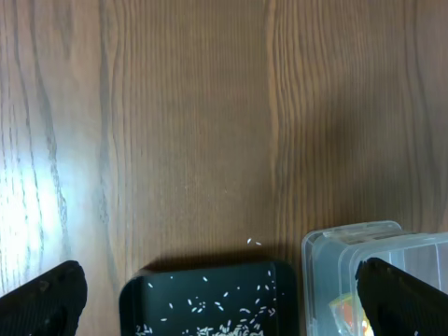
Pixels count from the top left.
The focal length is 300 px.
Q: how much sideways and how much vertical for the gripper to target the black tray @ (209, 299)
I need it in inches.
A: 0.4 to the left, 8.6 down
Q: What advance is still needed to bring the fingertips level with the black tray? I need it in inches.
A: 7.0
